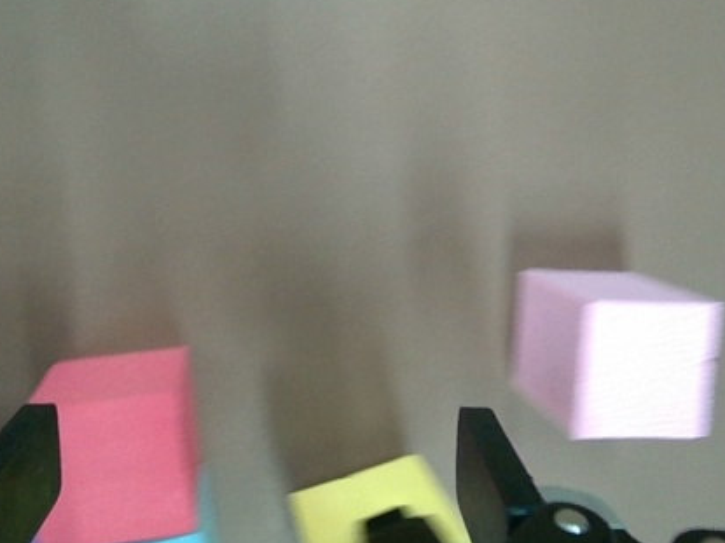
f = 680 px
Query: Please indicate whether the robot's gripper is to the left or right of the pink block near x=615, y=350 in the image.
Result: Left.
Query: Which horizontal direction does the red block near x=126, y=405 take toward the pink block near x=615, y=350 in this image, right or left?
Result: Right.
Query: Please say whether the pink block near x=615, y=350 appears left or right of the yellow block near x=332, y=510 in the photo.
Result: Right.
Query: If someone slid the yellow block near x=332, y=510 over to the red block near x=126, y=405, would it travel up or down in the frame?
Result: Up.
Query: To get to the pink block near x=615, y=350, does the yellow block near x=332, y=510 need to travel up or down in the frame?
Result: Up.
